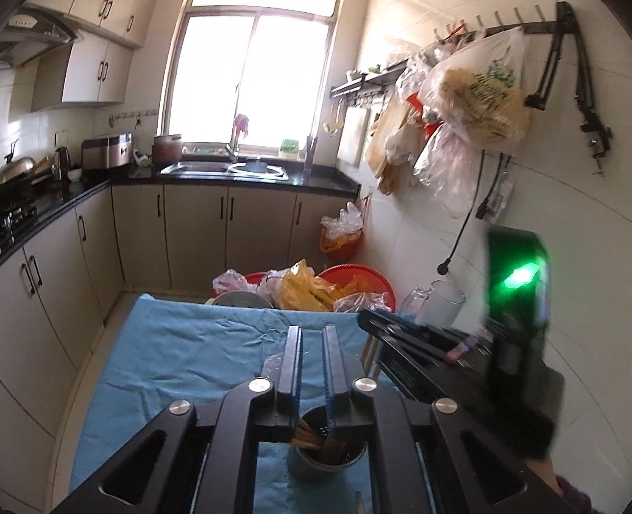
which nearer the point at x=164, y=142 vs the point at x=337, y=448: point at x=337, y=448
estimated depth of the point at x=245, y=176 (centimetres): 134.3
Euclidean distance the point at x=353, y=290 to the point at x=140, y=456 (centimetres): 95.5
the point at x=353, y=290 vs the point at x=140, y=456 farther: point at x=353, y=290
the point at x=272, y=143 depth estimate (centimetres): 179.9
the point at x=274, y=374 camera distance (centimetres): 8.3
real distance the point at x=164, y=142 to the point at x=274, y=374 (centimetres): 177.3
